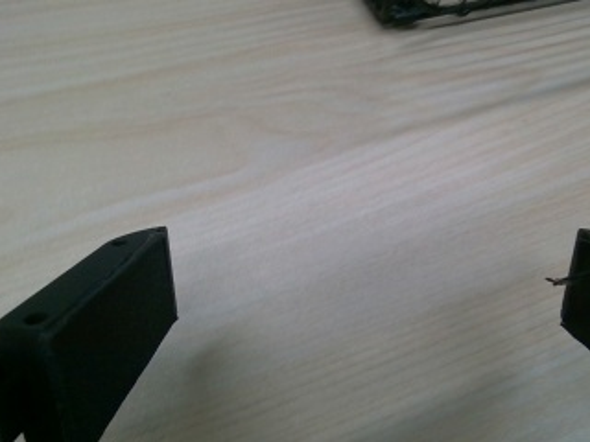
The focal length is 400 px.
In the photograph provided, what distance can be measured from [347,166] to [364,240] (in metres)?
0.029

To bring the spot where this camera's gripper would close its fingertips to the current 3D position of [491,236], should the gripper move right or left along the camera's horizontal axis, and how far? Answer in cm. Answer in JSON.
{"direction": "right", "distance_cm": 4.4}

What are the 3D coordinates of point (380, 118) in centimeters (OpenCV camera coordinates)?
(3.3, -3.9, 15.1)

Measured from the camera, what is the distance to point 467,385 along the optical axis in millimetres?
103

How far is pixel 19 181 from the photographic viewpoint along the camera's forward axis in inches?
5.72

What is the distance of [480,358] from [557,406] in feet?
0.072

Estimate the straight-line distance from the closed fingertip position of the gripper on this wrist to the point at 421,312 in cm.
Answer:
2.6

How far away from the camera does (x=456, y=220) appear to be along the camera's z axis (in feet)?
0.423

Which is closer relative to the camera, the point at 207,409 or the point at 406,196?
the point at 207,409

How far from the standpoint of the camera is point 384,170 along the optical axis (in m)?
0.140

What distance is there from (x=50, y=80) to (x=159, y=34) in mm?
47

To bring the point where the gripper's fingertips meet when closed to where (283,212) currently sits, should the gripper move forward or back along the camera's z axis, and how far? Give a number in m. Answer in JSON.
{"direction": "forward", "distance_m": 0.022}

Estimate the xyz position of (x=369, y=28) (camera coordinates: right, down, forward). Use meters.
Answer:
(0.034, -0.087, 0.178)

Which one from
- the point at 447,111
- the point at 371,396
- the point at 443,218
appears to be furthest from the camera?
the point at 447,111

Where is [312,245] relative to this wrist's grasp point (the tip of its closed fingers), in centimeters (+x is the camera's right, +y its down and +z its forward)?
(-1.4, 0.0, 1.6)

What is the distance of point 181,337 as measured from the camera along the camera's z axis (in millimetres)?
117

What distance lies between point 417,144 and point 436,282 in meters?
0.054

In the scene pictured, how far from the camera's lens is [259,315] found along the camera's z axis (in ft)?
0.389

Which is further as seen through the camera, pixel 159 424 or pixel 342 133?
pixel 342 133

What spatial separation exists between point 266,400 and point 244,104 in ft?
0.351

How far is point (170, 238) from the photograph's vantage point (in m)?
0.131

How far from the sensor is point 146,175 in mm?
144

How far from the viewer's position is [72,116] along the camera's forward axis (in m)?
0.159

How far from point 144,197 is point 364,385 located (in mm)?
92

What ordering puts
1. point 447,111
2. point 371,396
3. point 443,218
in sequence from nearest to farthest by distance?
point 371,396 < point 443,218 < point 447,111

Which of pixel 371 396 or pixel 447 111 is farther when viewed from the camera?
pixel 447 111

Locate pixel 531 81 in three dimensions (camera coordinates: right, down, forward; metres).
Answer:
(0.099, -0.058, 0.157)
